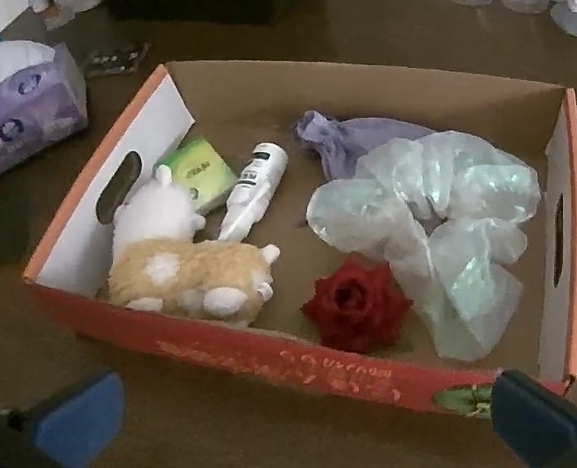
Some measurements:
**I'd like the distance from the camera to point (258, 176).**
41.1 centimetres.

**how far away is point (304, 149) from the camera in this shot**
45.8 centimetres.

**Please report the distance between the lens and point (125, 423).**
34.3 centimetres.

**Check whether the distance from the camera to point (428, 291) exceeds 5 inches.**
Yes.

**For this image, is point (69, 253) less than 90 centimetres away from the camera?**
Yes.

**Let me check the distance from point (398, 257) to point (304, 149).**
15.5 centimetres.

